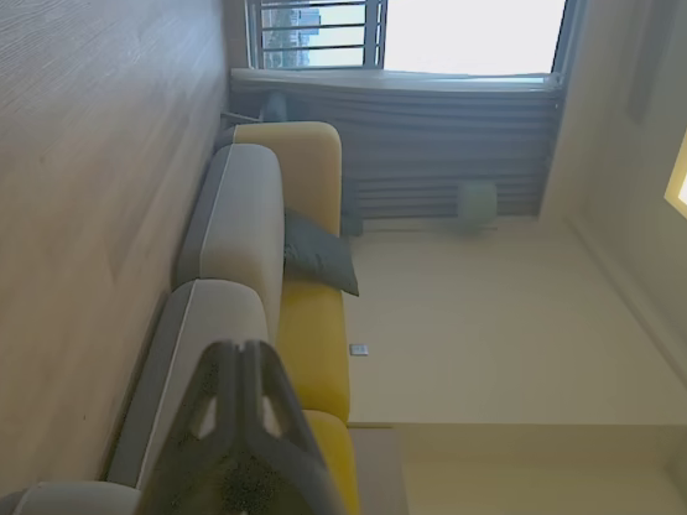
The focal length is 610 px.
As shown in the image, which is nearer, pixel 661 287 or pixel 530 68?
pixel 661 287

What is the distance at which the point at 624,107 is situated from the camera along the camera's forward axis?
4.382 m

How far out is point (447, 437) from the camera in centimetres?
295.5

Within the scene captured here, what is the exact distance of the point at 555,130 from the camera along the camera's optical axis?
442.0cm

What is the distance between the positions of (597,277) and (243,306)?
10.033 ft

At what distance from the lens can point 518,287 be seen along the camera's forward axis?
398.7 cm

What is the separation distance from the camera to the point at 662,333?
3706mm

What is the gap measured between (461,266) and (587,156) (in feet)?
4.277

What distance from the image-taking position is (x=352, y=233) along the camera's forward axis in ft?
13.439

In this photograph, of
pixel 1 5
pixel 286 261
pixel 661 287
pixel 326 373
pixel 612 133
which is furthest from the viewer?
pixel 612 133

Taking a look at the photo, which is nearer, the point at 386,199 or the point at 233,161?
the point at 233,161

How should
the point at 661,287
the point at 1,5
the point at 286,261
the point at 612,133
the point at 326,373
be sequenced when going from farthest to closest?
1. the point at 612,133
2. the point at 661,287
3. the point at 286,261
4. the point at 326,373
5. the point at 1,5

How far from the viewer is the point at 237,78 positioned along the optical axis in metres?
3.760

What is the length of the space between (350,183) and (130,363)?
2.932 meters

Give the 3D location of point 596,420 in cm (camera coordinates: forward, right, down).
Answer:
(307.2, 120.8, 79.2)

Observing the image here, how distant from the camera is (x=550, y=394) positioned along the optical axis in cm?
318.3

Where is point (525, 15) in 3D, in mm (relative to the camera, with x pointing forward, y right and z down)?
(4478, 1247, -1692)

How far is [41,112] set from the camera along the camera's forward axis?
107.4 cm

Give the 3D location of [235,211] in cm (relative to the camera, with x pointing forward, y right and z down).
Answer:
(237.9, -43.5, -18.8)

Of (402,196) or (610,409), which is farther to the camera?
(402,196)

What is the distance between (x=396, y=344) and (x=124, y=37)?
2.209 metres

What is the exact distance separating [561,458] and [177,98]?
8.345 feet

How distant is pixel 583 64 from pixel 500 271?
1486mm
